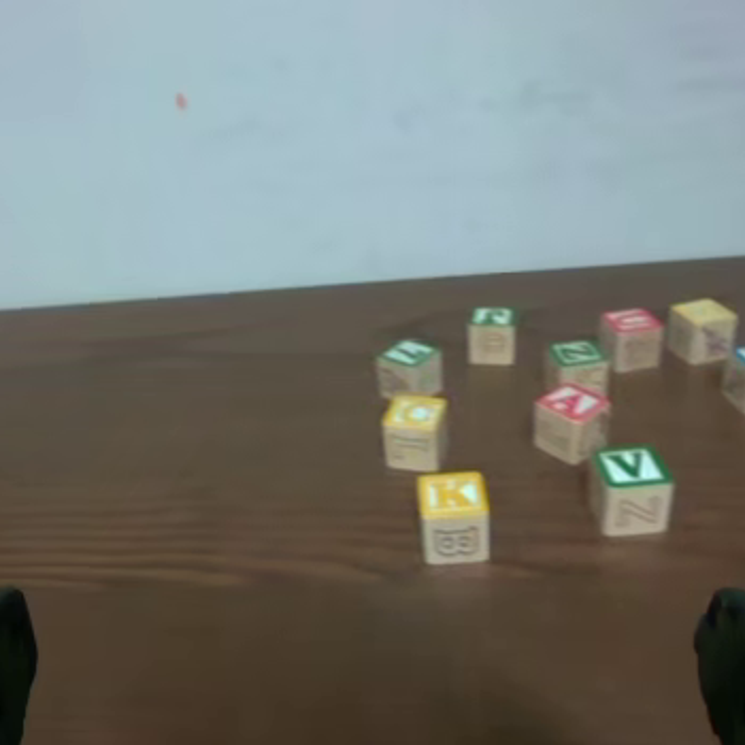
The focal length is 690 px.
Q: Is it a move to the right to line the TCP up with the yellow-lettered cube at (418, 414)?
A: yes
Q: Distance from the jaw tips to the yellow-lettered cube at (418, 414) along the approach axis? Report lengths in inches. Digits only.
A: 10.4
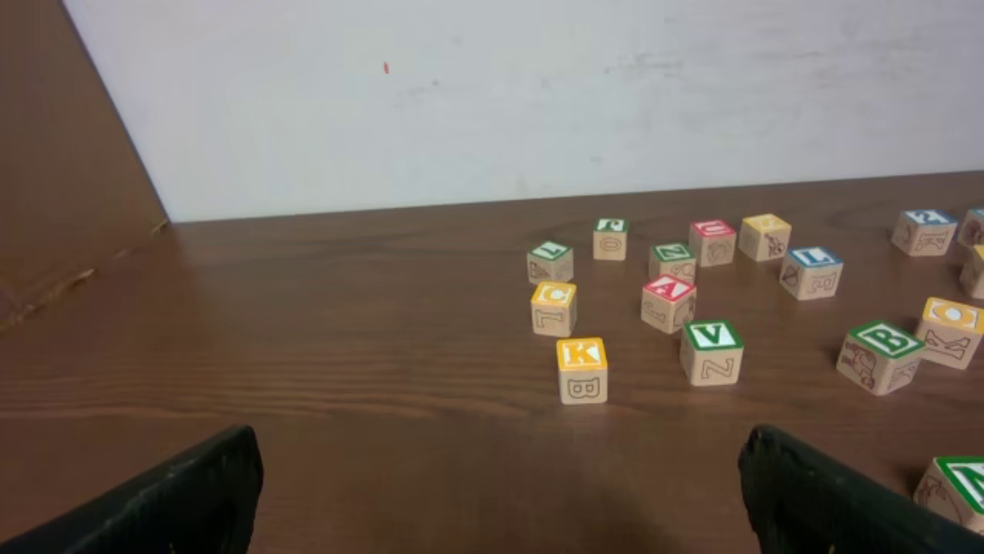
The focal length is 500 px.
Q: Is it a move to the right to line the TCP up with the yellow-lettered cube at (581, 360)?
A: yes
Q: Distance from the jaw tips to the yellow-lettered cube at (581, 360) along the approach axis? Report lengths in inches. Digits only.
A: 7.5
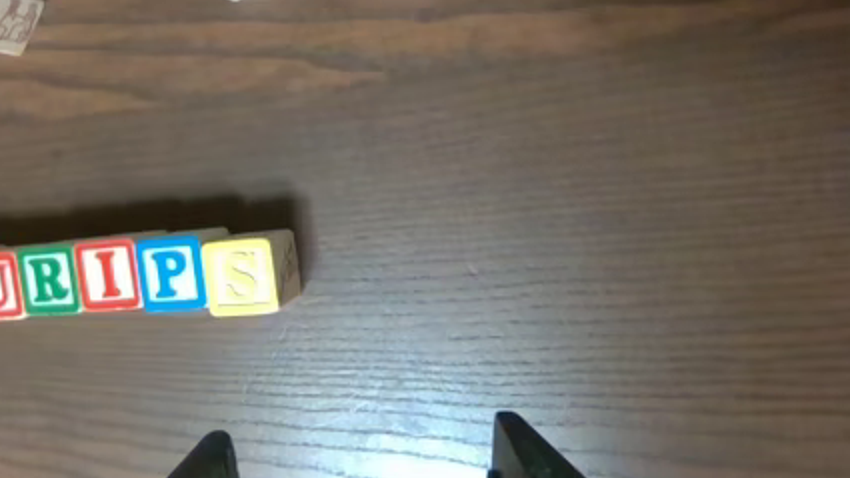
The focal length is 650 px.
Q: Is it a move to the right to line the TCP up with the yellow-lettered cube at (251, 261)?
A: no
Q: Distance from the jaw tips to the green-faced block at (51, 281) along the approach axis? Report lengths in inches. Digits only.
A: 7.0
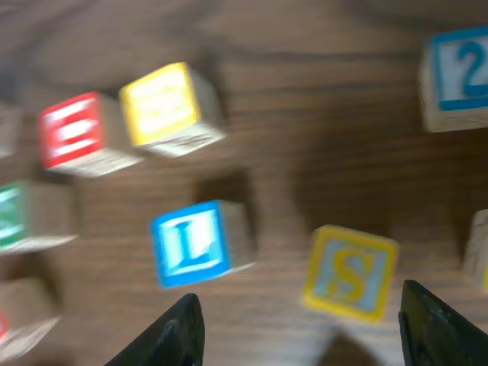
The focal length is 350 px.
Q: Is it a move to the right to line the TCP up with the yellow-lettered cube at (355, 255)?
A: yes
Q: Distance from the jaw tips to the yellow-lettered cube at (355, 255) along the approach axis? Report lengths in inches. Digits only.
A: 1.4
